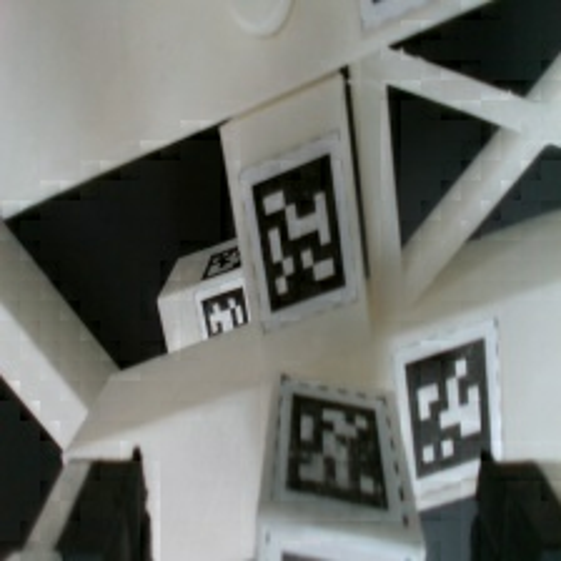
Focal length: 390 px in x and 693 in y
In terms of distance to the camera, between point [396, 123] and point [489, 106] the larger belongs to point [396, 123].
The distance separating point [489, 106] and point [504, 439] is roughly 5 cm.
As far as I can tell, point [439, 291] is 11 cm from the camera.
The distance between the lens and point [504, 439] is 11 cm.
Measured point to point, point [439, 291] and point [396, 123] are 9 cm apart.
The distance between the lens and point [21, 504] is 25 cm.
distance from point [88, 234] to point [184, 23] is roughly 14 cm
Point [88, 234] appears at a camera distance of 21 cm.
